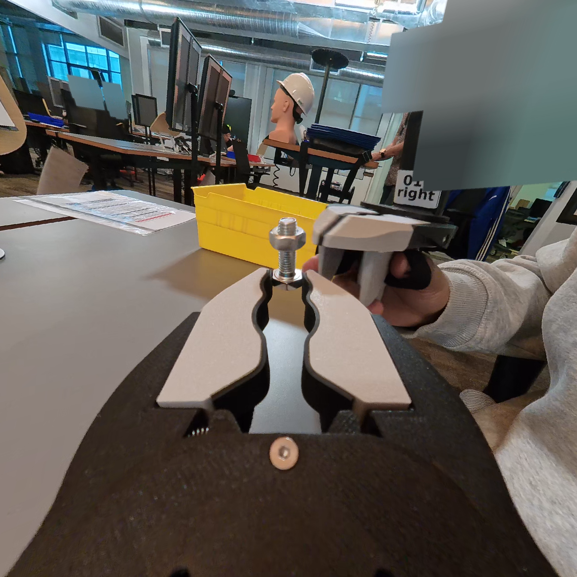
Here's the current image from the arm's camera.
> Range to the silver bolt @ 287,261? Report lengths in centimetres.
The depth is 13.0 cm.
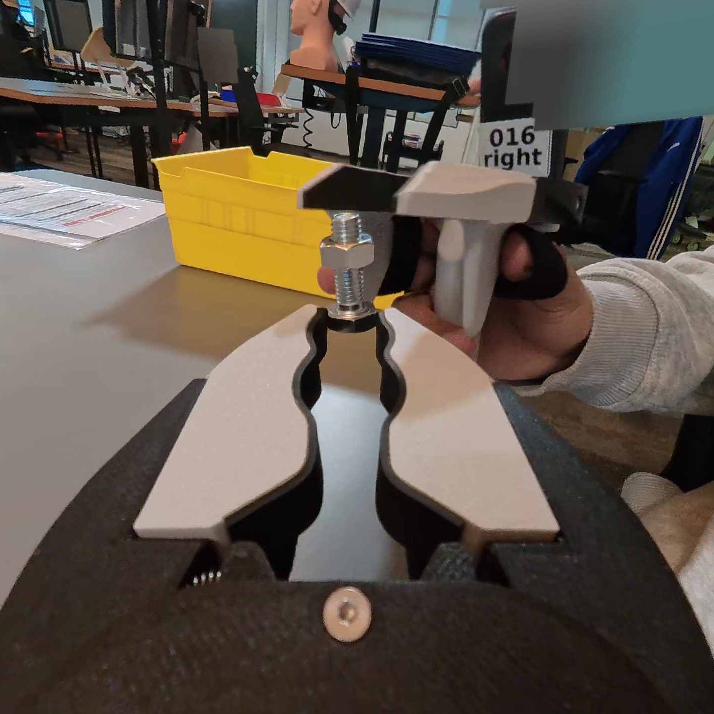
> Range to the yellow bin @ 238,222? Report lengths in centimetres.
The depth is 37.8 cm.
